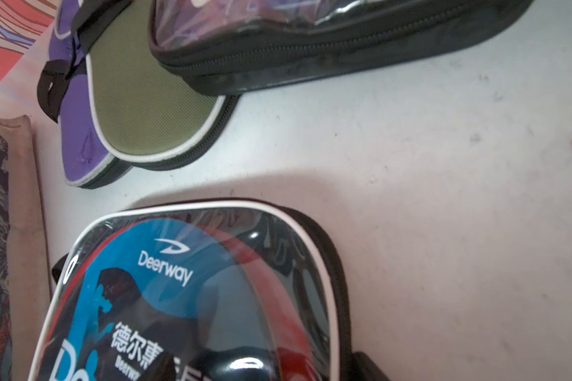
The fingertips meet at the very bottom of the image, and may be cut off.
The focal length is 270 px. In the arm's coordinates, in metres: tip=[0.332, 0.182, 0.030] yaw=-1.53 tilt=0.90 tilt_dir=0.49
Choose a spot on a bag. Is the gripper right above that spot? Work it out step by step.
Bag: pixel (246, 32)
Spot straight below the gripper: (262, 367)
Gap right in the image ≈ 0.007 m (measured parallel to the ground, though from here the point appears left of the landing spot)
Gap up in the image ≈ 0.116 m
Image right, in the arm's axes = (cos(yaw), sin(yaw)) = (cos(-1.53), sin(-1.53)) = (0.041, -0.999)
Image up, in the arm's axes = (-sin(yaw), cos(yaw)) = (0.999, 0.041)
Move = gap right × image right + gap up × image up = 0.007 × (0.041, -0.999) + 0.116 × (0.999, 0.041) = (0.116, -0.002) m
Target = tip + move = (0.332, 0.182) + (0.116, -0.002) = (0.448, 0.180) m
Length of the move = √(0.116² + (-0.002)²) = 0.116 m
Lined up (within 0.02 m)? 0.116 ≥ 0.02, so no
